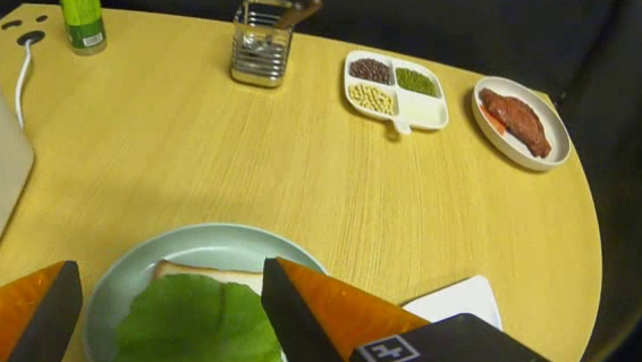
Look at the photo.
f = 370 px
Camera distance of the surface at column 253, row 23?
Around 47.8cm.
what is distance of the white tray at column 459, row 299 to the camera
Around 34.0cm.
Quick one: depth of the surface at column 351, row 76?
Around 51.6cm.
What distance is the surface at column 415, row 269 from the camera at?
Around 35.8cm.
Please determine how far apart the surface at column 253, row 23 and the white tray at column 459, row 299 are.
Around 47.6cm.
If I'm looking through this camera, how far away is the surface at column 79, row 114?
Around 38.0cm.
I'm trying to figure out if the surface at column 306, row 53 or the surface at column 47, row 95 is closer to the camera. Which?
The surface at column 47, row 95.
